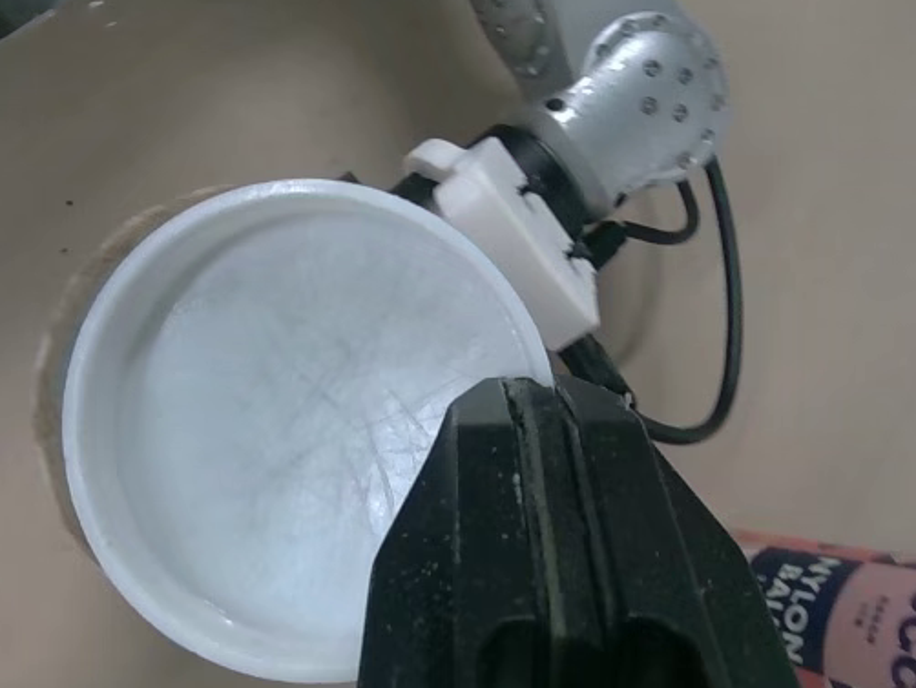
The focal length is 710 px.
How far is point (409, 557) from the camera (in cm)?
6.3
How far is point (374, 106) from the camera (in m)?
0.276
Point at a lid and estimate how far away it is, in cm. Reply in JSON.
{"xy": [267, 424], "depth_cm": 10.6}
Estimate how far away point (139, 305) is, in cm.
9.8
